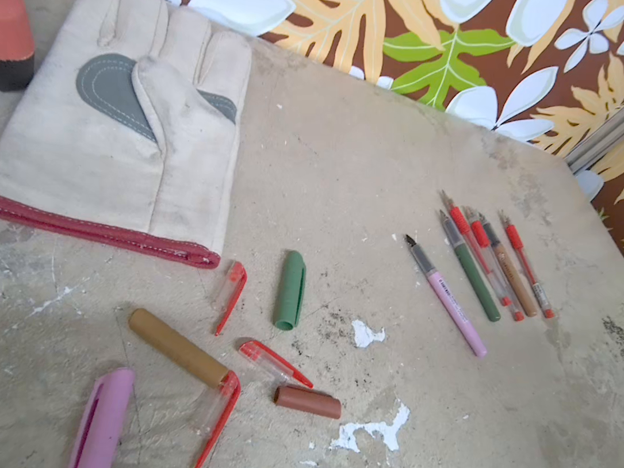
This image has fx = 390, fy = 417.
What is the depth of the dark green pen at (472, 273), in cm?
38.7
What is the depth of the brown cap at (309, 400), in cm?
24.8
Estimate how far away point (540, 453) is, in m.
0.32
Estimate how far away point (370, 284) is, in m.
0.32
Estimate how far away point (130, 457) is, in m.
0.19
